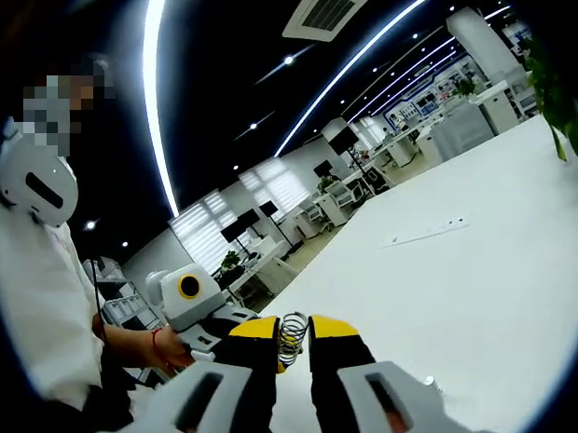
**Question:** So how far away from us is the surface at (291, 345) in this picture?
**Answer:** About 0.3 feet.

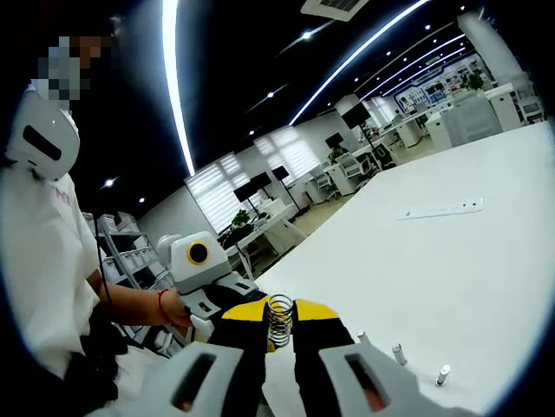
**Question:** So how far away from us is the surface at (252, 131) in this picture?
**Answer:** About 15.3 feet.

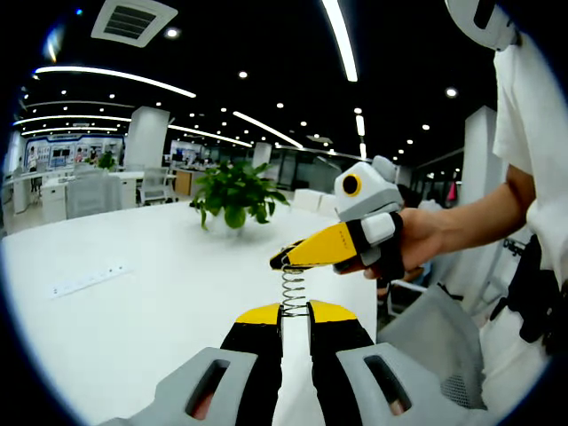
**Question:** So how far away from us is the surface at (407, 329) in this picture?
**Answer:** About 0.8 feet.

